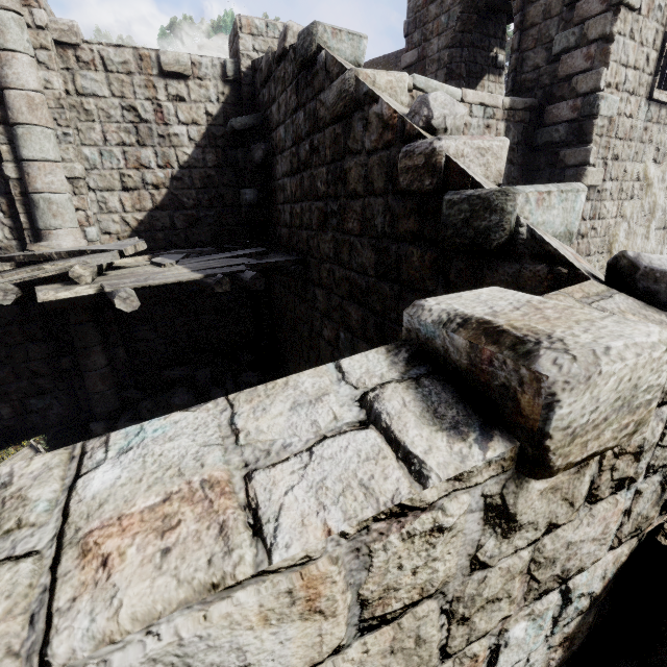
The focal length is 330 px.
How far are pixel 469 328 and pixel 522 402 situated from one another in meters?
0.32

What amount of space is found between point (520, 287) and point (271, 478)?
2243mm

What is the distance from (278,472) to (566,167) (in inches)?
359

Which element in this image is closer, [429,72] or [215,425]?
[215,425]

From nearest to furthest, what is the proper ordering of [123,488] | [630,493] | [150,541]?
[150,541]
[123,488]
[630,493]

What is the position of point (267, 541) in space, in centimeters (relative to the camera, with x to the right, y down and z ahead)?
(-17, 54, 86)

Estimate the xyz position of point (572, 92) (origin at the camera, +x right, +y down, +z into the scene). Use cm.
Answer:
(493, -497, 688)

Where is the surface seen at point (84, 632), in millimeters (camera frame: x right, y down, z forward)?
(-538, 646, 722)

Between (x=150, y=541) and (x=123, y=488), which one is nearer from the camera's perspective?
(x=150, y=541)

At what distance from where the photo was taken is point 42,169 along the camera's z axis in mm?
6879

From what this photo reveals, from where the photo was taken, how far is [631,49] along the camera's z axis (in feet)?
21.6

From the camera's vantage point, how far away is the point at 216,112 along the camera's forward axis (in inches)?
325

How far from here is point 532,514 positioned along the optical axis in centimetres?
130

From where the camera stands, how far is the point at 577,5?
21.5ft

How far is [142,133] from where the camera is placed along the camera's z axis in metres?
7.83

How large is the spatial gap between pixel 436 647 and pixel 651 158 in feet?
37.7

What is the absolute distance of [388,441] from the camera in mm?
1104

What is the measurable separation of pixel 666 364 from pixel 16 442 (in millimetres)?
12093

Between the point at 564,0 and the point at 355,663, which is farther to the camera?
the point at 564,0

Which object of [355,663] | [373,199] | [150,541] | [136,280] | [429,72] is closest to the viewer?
[150,541]

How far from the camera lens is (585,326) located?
1.20 meters

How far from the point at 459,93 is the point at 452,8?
4783 mm

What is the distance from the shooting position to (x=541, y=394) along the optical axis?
1003mm
